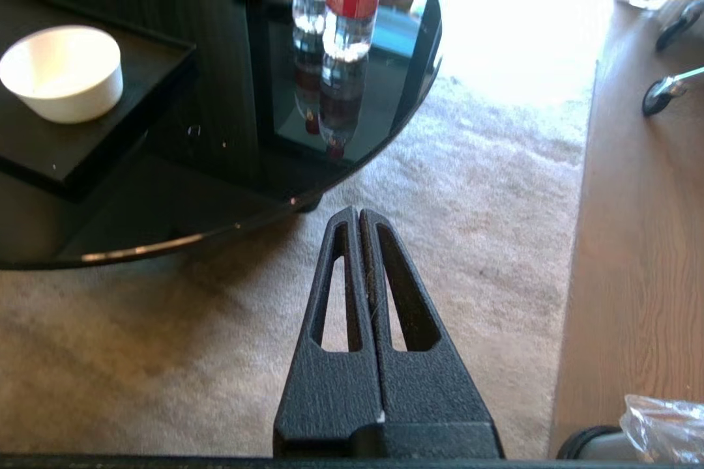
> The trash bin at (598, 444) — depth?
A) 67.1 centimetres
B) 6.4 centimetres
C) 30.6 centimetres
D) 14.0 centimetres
A
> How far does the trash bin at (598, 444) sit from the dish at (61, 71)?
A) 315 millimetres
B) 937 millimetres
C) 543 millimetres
B
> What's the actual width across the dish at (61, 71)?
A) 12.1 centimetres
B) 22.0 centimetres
A
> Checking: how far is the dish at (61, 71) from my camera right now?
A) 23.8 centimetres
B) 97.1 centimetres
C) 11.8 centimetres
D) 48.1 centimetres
D
